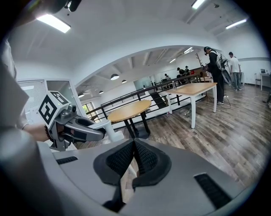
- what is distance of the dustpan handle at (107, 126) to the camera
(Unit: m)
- Around 0.172 meters.
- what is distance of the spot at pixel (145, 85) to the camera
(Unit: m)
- Around 7.720 meters.
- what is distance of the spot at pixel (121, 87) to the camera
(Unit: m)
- Around 7.061 meters.
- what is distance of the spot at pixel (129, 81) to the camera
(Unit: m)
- Around 6.860 meters.
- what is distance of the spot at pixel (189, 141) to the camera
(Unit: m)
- Around 0.837 meters.
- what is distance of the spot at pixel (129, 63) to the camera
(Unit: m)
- Around 5.200 meters.
